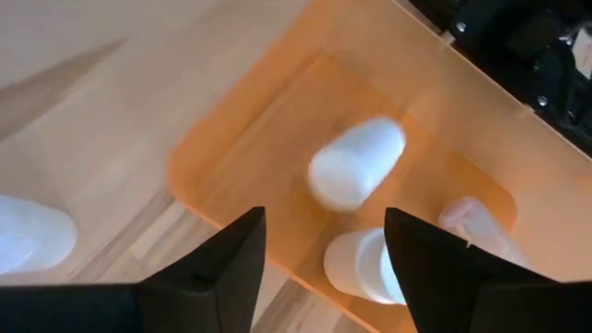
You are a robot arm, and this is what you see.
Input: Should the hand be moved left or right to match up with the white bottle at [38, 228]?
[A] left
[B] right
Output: [A]
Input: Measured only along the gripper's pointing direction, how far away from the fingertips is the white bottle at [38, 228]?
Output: 1.7cm
